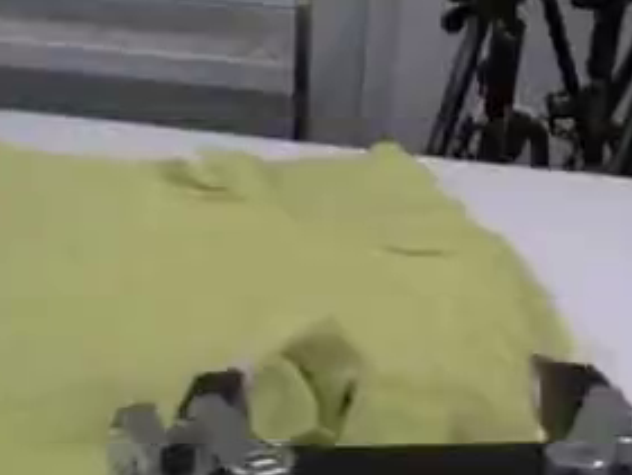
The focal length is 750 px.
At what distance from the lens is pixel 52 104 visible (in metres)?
1.501

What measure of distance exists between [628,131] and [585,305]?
0.759 meters

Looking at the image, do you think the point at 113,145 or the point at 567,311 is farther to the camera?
the point at 113,145

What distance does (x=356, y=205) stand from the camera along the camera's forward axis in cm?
46.1

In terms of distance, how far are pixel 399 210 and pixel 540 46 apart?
41.41 inches

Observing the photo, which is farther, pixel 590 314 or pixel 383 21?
pixel 383 21

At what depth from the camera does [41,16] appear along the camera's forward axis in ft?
3.979

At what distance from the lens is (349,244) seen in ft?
1.368

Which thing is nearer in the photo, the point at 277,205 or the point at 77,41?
the point at 277,205

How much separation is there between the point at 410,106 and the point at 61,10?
2.217ft

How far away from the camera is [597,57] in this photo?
40.39 inches

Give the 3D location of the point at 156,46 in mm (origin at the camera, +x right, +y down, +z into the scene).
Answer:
(-225, -273, 1083)

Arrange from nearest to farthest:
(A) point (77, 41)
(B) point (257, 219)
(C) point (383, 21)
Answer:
1. (B) point (257, 219)
2. (A) point (77, 41)
3. (C) point (383, 21)

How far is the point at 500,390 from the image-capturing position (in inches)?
11.83

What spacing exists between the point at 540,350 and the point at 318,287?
0.112 metres

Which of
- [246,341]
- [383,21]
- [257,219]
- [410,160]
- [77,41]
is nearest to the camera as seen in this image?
[246,341]

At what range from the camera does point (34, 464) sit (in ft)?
0.861

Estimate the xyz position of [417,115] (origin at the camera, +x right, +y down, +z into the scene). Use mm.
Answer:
(212, -250, 1526)

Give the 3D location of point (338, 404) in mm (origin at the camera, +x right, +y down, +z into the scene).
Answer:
(9, 62, 280)

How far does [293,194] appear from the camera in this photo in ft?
1.551

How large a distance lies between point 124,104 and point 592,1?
35.10 inches

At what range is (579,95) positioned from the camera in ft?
3.447

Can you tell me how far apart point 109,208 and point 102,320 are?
12.2 centimetres
